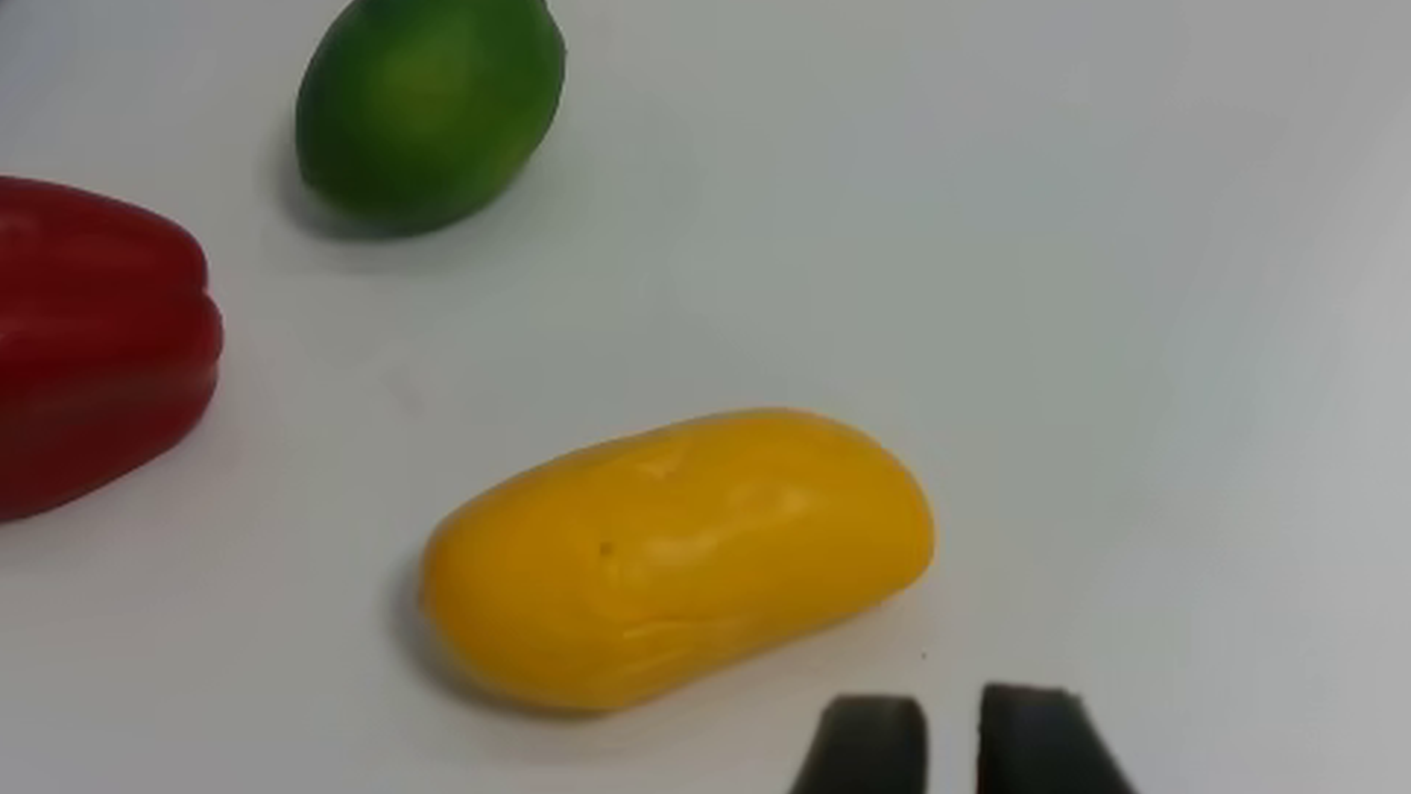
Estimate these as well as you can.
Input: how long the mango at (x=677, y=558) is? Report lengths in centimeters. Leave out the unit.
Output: 10.7
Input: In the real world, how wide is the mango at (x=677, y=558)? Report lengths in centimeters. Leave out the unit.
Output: 5.5
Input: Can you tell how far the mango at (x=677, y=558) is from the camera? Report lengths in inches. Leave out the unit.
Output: 14.6
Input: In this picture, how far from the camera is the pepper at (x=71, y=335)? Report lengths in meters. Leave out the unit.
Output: 0.389
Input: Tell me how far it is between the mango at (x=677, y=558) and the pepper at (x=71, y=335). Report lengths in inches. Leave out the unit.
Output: 5.7
